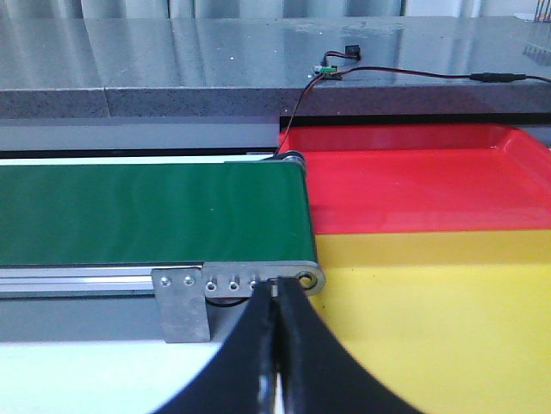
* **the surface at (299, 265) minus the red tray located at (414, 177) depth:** -24.4 centimetres
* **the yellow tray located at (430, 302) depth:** 34.1 centimetres
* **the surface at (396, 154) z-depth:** 57.9 centimetres
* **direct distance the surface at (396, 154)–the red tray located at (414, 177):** 6.4 centimetres
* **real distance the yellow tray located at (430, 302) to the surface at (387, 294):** 3.3 centimetres
